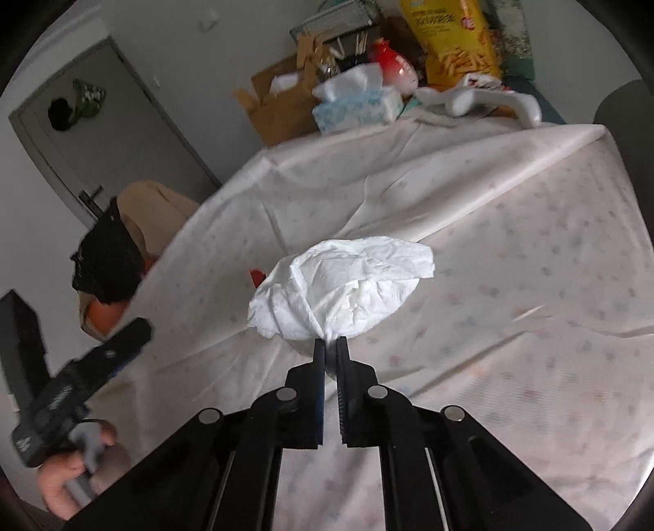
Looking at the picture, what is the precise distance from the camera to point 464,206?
7.01 inches

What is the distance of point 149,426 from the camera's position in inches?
7.38

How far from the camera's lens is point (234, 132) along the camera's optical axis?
1.164 metres

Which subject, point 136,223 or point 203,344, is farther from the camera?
point 136,223

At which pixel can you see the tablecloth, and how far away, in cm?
[531, 244], 14.1 cm

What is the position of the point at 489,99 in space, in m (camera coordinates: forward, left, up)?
(0.237, -0.238, 0.266)

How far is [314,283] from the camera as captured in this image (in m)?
0.126

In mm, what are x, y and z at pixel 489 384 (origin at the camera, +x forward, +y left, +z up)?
(110, -91, -58)

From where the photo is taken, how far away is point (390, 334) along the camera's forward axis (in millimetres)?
156

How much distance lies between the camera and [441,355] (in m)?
0.133

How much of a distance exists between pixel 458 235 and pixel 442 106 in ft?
0.980

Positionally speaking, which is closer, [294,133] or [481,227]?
[481,227]

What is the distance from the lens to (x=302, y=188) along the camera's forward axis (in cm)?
31.1

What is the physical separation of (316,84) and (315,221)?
36.5 centimetres

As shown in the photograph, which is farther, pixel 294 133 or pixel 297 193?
pixel 294 133

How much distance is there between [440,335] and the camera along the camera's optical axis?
140 millimetres

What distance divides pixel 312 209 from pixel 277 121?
0.325 meters

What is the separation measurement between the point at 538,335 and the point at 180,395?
0.297m
